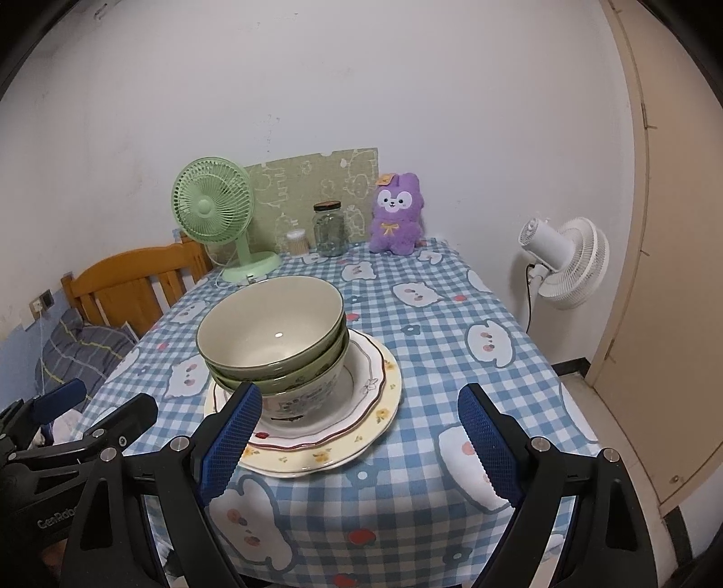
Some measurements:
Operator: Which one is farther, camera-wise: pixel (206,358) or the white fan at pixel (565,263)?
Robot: white fan at pixel (565,263)
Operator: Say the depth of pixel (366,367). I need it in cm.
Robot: 27.8
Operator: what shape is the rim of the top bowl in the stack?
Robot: round
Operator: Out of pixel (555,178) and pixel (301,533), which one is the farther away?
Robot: pixel (555,178)
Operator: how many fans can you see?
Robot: two
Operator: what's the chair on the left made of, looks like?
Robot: wood
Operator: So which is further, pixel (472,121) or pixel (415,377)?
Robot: pixel (472,121)
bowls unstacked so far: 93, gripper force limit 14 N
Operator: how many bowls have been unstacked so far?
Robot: 93 bowls
